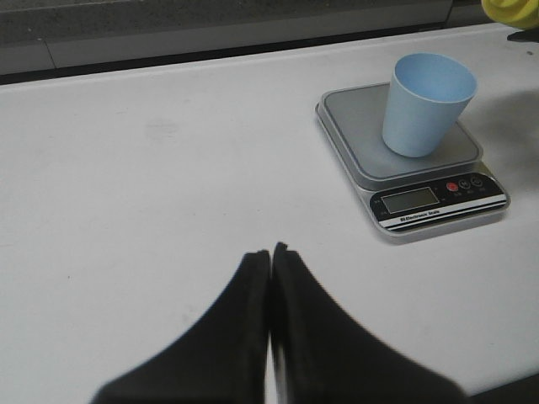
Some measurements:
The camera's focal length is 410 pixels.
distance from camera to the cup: 36.6cm.
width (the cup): 7.0cm.
